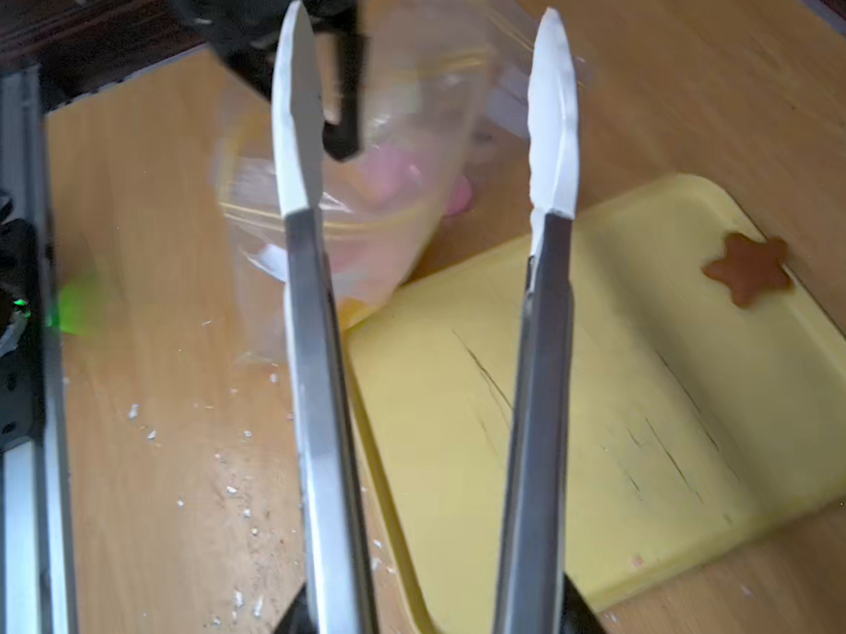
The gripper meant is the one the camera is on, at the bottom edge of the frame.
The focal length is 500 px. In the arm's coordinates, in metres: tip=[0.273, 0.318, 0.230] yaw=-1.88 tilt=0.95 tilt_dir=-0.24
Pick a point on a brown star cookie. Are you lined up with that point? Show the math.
Brown star cookie: at (748, 267)
Spot straight below the gripper: (463, 598)
Gap right in the picture: about 0.200 m
Gap up in the picture: about 0.186 m
Picture right, in the arm's axes = (cos(yaw), sin(yaw)) = (cos(-1.88), sin(-1.88)) = (-0.304, -0.953)
Picture up, in the arm's axes = (-sin(yaw), cos(yaw)) = (0.953, -0.304)
Move = gap right * picture right + gap up * picture up = 0.200 * (-0.304, -0.953) + 0.186 * (0.953, -0.304) = (0.116, -0.247) m
Target = tip + move = (0.273, 0.318) + (0.116, -0.247) = (0.389, 0.071) m
Distance to move = sqrt(0.116^2 + (-0.247)^2) = 0.273 m
Lined up (within 0.02 m)? 0.273 >= 0.02, so no
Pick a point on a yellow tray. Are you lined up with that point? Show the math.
Yellow tray: at (704, 430)
Spot straight below the gripper: (463, 598)
Gap right in the picture: about 0.151 m
Gap up in the picture: about 0.086 m
Picture right, in the arm's axes = (cos(yaw), sin(yaw)) = (cos(-1.88), sin(-1.88)) = (-0.304, -0.953)
Picture up, in the arm's axes = (-sin(yaw), cos(yaw)) = (0.953, -0.304)
Move = gap right * picture right + gap up * picture up = 0.151 * (-0.304, -0.953) + 0.086 * (0.953, -0.304) = (0.036, -0.170) m
Target = tip + move = (0.273, 0.318) + (0.036, -0.170) = (0.309, 0.148) m
Distance to move = sqrt(0.036^2 + (-0.170)^2) = 0.174 m
Lined up (within 0.02 m)? 0.174 >= 0.02, so no
